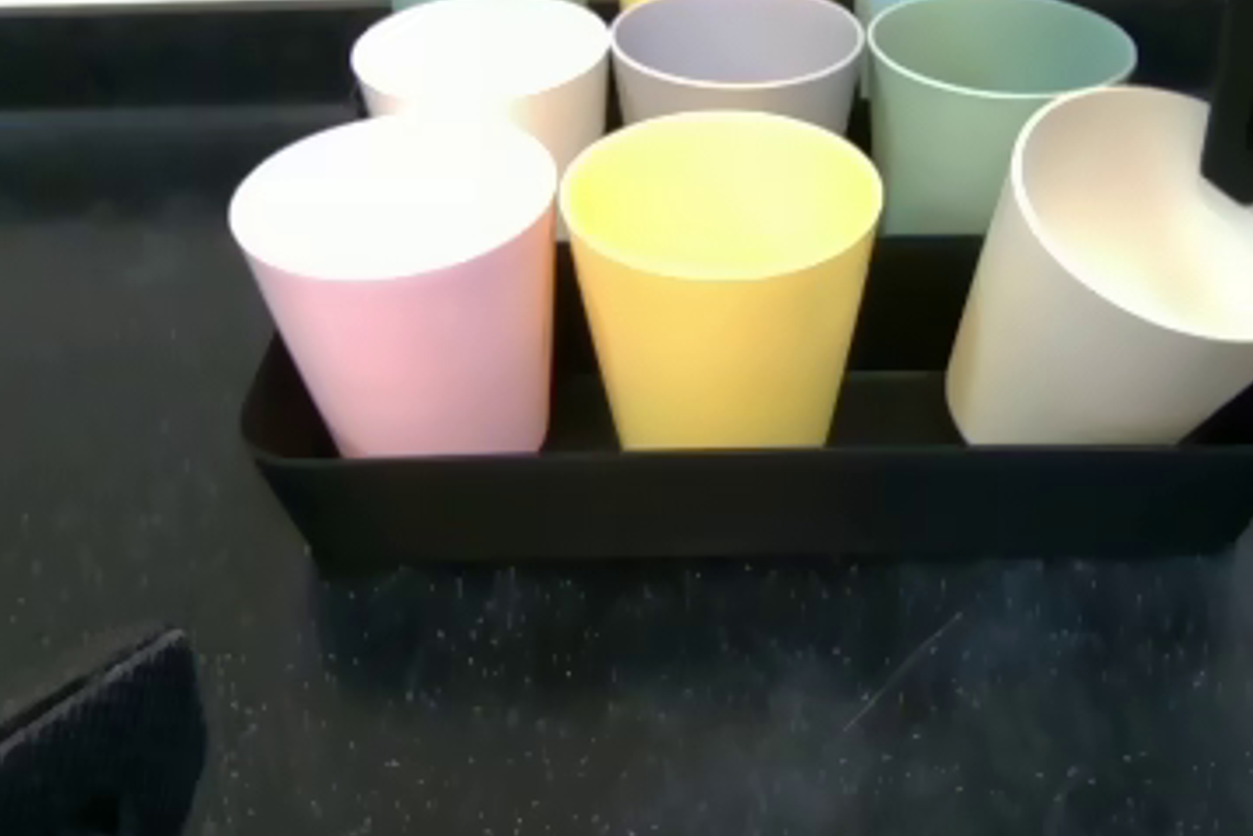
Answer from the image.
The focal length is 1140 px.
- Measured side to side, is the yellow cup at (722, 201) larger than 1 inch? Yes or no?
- yes
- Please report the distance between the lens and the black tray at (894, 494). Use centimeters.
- 28 centimeters
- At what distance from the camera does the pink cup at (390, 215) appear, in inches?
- 11 inches
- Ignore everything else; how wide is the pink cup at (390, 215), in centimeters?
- 6 centimeters
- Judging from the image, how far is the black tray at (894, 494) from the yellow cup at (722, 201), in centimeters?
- 9 centimeters
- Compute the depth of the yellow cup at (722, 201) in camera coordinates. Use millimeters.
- 298 millimeters
